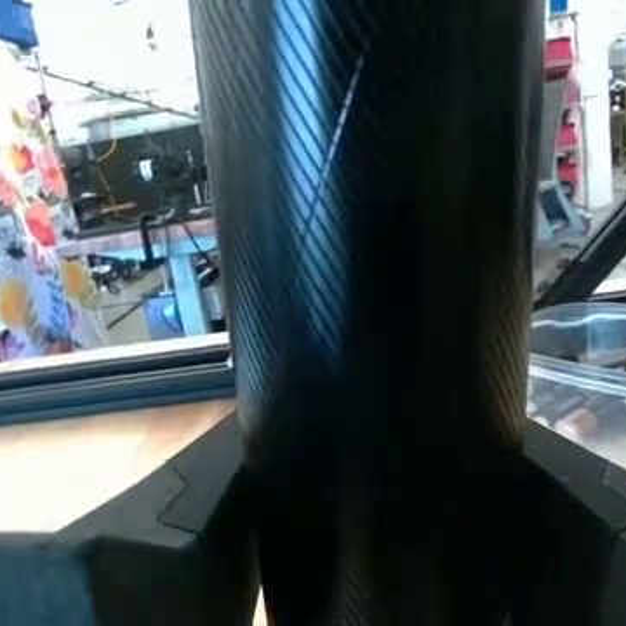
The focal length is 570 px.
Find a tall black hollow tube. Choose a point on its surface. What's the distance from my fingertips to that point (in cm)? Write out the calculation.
Where the fingertips would meet: at (374, 416), depth ≈ 11.0 cm
Tall black hollow tube: at (374, 94), depth ≈ 5.3 cm
Ahead = object depth - fingertip depth = 5.3 - 11.0 = -5.7 cm
Right of the fingertips ≈ -0.5 cm
Down from the fingertips ≈ -4.0 cm
Total distance = √(ahead² + right² + down²) = √((-5.7)² + (-0.5)² + (-4.0)²) = 7.0 cm
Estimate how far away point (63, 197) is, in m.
3.279
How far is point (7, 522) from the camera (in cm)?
29.4
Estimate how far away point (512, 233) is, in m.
0.061
